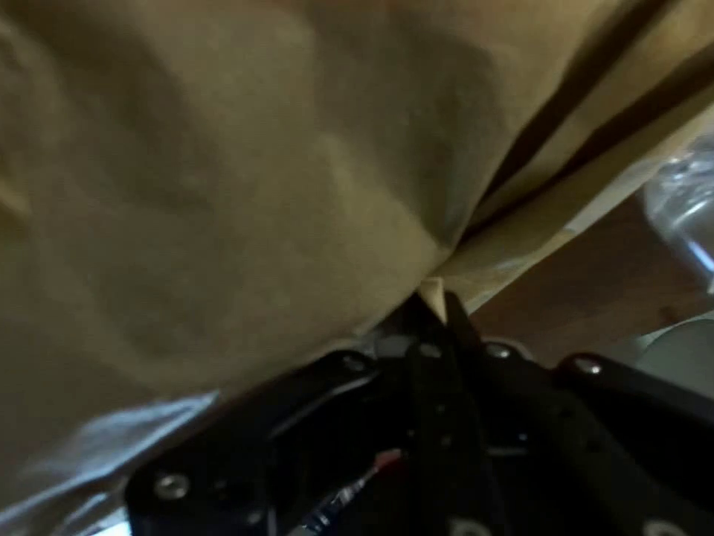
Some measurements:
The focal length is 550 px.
- Identify whichever of the spot at pixel <238, 482> and the spot at pixel <678, 236> lies farther from the camera. Reply in plain English.
- The more distant is the spot at pixel <678, 236>.
- Is the spot at pixel <392, 470> more remote from the camera than the spot at pixel <463, 109>?
- No
- The spot at pixel <552, 65> — depth? A rough figure will do. Reply in plain English.
- It's roughly 14 centimetres from the lens.
- depth from camera for the spot at pixel <612, 83>
A rough figure will do. Reply in plain English.
- 14 centimetres.
- Find the depth of the spot at pixel <515, 160>. A rough figure will do. Reply in plain English.
- Maybe 15 centimetres.
- What's the as-the-crow-flies distance from the spot at pixel <552, 65> to the spot at pixel <678, 236>? A rough figure will do. Reply in plain English.
- Just about 8 centimetres.
